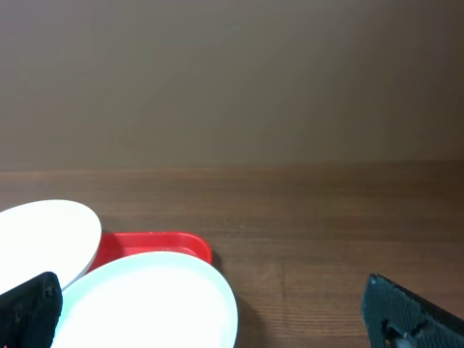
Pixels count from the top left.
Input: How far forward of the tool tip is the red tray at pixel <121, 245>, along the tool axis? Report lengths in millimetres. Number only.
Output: 255
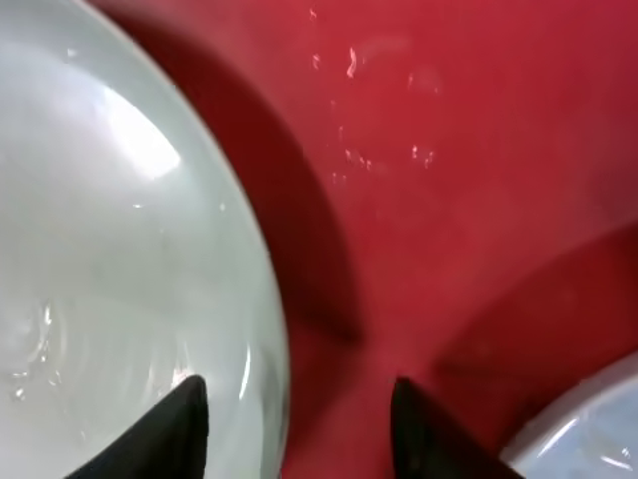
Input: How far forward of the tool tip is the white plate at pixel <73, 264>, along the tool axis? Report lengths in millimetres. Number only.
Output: 28
